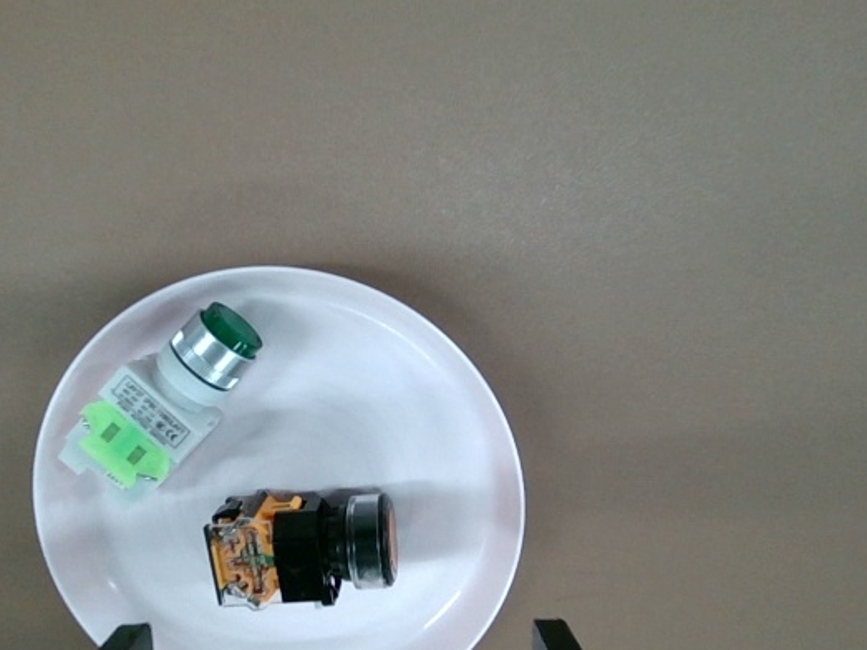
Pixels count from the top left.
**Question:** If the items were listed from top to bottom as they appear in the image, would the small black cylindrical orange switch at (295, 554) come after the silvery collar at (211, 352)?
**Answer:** yes

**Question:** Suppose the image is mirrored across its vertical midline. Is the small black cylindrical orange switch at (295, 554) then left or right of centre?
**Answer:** right

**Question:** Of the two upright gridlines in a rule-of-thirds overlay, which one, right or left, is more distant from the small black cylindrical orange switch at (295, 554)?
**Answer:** right

